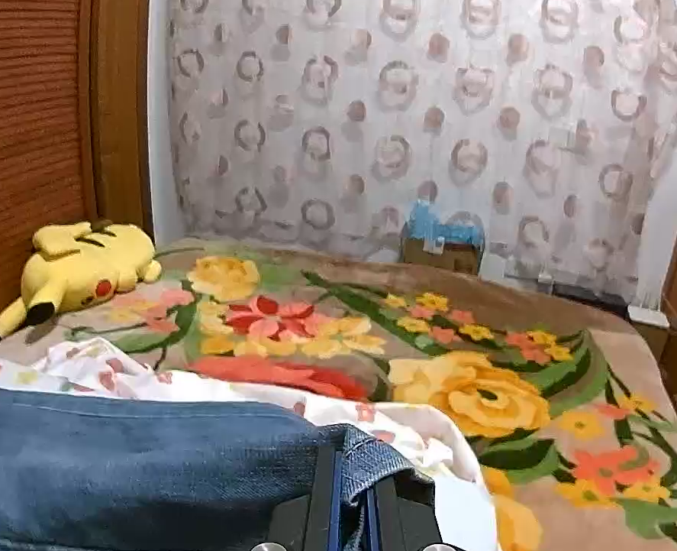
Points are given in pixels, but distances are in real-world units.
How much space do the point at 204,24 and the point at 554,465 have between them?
2048 mm

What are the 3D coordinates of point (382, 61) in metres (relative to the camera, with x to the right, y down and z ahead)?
(0.163, -0.842, 1.760)

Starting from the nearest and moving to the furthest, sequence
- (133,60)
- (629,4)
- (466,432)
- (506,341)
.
(466,432)
(506,341)
(629,4)
(133,60)

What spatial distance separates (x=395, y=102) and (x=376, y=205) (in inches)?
16.85

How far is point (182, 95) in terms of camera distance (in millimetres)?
1981

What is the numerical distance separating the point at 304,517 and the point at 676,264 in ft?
6.63

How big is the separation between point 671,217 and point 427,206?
3.334ft

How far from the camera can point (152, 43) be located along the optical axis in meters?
1.90

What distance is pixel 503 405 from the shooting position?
81.2 centimetres

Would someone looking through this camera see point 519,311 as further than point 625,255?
No

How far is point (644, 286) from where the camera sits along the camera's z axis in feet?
5.65

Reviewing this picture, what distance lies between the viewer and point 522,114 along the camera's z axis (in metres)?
1.69

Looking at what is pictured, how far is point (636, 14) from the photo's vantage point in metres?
1.39

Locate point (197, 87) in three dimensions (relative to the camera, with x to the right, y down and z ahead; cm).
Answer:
(-61.2, -83.9, 195.5)

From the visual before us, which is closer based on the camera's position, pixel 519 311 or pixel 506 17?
pixel 519 311

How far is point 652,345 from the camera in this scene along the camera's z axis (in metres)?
1.57

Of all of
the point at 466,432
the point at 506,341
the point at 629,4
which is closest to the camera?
the point at 466,432

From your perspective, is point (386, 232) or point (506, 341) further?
point (386, 232)

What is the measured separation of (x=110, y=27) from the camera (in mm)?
1106

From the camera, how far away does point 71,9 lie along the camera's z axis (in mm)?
958

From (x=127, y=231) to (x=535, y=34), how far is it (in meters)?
1.56

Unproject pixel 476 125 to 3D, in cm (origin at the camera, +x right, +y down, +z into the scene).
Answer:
(52.3, -59.0, 175.9)

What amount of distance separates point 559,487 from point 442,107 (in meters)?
1.51
